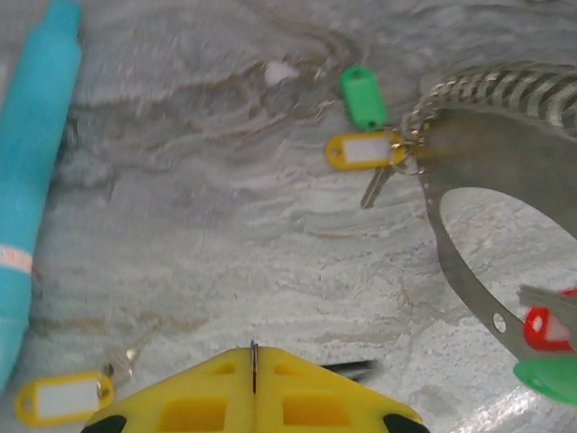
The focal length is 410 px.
What's the approach-axis offset to the teal tube from the fingertips? Use m. Answer in a sentence.
Projected onto the approach axis, the distance from the fingertips to the teal tube comes to 0.108 m.
Could you tell me the side and height adjustment to line the gripper up with the loose yellow-tagged key? Use m. Answer in a sentence.
Along its own axes, the gripper should go toward the loose yellow-tagged key by 0.087 m left and 0.094 m down.
Tell me the along-axis distance from the gripper's tips to the loose yellow-tagged key. Use m. Answer in a sentence.
The fingertips would draw even with the loose yellow-tagged key after a forward move of 0.075 m.
What's the left-right separation from the fingertips to the teal tube? Use m. Answer in a sentence.
The lateral move that lines the hand up with the teal tube is 0.119 m left.
